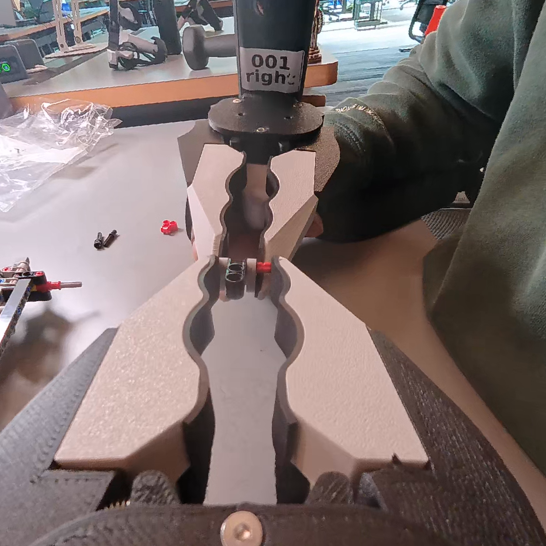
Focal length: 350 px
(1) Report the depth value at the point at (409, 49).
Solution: Roughly 413.6 cm.
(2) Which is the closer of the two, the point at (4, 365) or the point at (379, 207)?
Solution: The point at (4, 365).
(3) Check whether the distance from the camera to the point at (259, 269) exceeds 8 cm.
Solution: Yep.
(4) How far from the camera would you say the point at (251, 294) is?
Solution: Roughly 27.8 cm.
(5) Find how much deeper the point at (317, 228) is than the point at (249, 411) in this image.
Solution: Roughly 7.3 cm.
